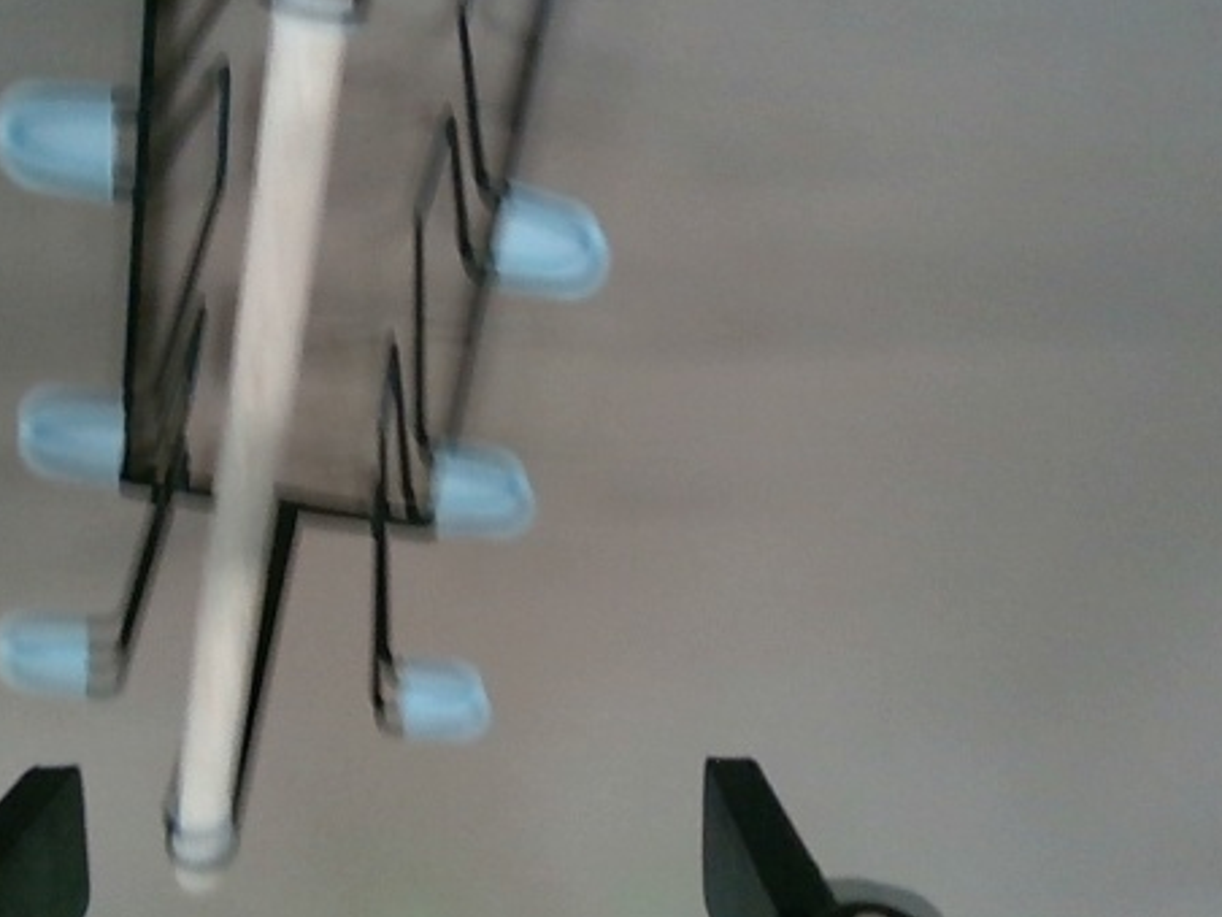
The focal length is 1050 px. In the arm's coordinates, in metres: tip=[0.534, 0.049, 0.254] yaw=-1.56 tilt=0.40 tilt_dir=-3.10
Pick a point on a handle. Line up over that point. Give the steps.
Handle: at (255, 374)
Where the gripper would land: (425, 225)
Offset right in the image ≈ -0.032 m
Offset up in the image ≈ 0.029 m (as if seen from straight overhead; perspective puts the point's pixel below the landing spot)
Image right, in the arm's axes = (cos(yaw), sin(yaw)) = (cos(-1.56), sin(-1.56)) = (0.011, -1.000)
Image up, in the arm's axes = (-sin(yaw), cos(yaw)) = (1.000, 0.011)
Move = offset right * image right + offset up * image up = -0.032 * (0.011, -1.000) + 0.029 * (1.000, 0.011) = (0.029, 0.032) m
Target = tip + move = (0.534, 0.049) + (0.029, 0.032) = (0.563, 0.081) m
Length of the move = sqrt(0.029^2 + 0.032^2) = 0.043 m
Lined up before the move (within 0.02 m)? 0.043 >= 0.02, so no
